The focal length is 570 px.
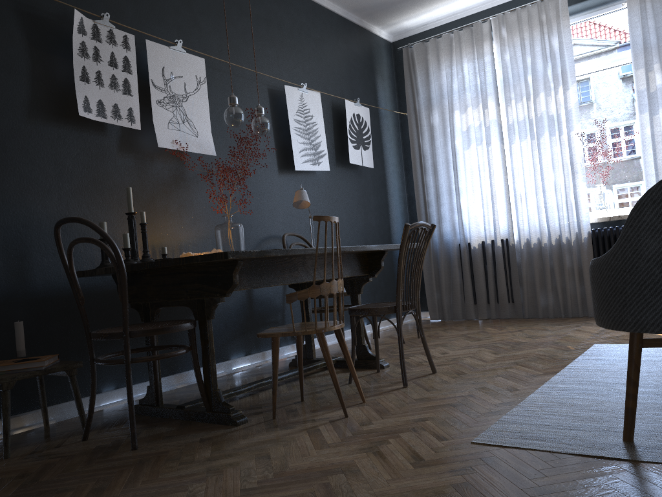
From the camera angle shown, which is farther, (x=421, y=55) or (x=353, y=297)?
(x=421, y=55)

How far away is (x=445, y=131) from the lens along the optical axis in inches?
221

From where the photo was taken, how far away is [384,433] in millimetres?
2110

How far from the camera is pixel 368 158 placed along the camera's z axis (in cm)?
529

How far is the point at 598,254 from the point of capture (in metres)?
4.90

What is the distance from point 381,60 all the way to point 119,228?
144 inches

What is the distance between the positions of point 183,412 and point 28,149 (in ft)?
4.97

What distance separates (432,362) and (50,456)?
1874 mm

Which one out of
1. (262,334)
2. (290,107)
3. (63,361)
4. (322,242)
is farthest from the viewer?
(322,242)

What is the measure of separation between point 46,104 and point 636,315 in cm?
284

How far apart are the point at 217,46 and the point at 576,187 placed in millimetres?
3135

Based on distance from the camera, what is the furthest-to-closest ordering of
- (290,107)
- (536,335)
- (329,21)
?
(329,21) → (290,107) → (536,335)

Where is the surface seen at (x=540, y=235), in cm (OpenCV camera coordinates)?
(186, -19, 511)

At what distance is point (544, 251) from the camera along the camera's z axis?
5.05m

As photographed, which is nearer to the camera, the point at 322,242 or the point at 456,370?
the point at 456,370

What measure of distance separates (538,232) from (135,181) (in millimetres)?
3486

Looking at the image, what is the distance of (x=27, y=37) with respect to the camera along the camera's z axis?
9.50 ft

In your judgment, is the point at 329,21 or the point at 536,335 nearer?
the point at 536,335

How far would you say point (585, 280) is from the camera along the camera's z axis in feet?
16.0

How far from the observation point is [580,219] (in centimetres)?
487

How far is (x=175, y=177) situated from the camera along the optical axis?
141 inches

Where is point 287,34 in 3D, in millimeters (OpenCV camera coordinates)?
(-353, -1803, 4637)

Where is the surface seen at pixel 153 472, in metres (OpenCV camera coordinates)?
(-0.59, 0.72, 1.92)
